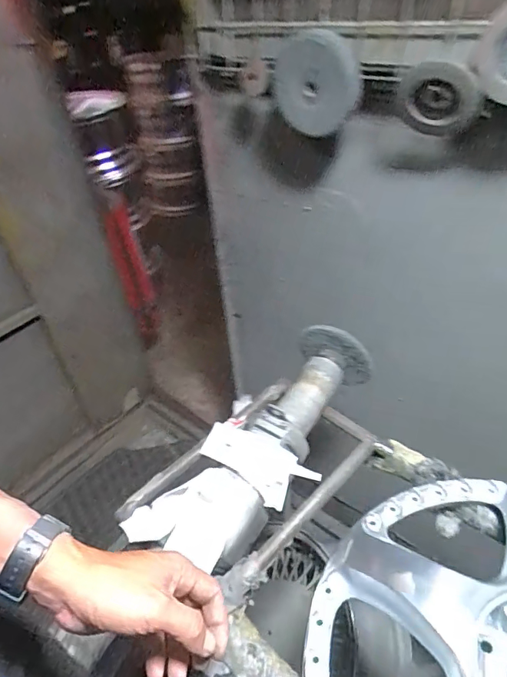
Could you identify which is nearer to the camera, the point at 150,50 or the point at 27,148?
the point at 27,148

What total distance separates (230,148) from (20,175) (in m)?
0.548

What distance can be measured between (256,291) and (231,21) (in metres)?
0.448

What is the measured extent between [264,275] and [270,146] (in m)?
0.245

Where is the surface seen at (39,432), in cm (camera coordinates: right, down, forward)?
(-63.8, 28.1, 132.1)

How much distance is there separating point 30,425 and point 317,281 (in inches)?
38.34

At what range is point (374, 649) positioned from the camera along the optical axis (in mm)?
734

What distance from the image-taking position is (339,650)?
74.4 cm

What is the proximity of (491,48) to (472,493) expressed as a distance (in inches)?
20.25

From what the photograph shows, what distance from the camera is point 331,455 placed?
2.960 feet

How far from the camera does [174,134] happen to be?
2.287m

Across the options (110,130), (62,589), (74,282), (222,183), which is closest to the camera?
(62,589)

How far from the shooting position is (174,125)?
2261 millimetres

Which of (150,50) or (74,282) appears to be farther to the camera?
(150,50)

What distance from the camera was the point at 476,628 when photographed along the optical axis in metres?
0.414

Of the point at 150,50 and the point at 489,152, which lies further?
the point at 150,50

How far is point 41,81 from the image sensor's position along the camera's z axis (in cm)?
97.8

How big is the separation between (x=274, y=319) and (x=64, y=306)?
2.032 feet

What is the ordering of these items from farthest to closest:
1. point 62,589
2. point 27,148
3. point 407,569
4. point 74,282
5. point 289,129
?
point 74,282
point 27,148
point 289,129
point 407,569
point 62,589

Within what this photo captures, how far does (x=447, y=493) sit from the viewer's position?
53.5 centimetres

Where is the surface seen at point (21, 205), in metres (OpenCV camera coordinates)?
(-0.542, -0.312, 1.036)

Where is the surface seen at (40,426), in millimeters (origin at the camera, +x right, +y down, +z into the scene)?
(-633, 261, 1315)

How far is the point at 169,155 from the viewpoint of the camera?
2.500 meters
